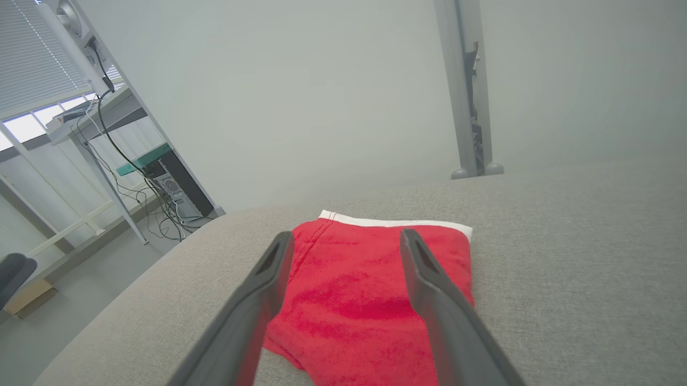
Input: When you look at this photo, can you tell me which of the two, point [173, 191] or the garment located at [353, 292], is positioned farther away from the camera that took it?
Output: Looks like point [173, 191].
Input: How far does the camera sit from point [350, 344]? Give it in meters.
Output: Estimated at 0.158 meters.
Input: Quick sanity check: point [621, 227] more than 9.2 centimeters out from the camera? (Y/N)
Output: Y.
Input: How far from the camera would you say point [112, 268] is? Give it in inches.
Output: Depth: 63.5 inches.
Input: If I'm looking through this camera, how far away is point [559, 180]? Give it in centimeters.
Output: That's 30.1 centimeters.
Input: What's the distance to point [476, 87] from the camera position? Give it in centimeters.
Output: Around 54.0 centimeters.
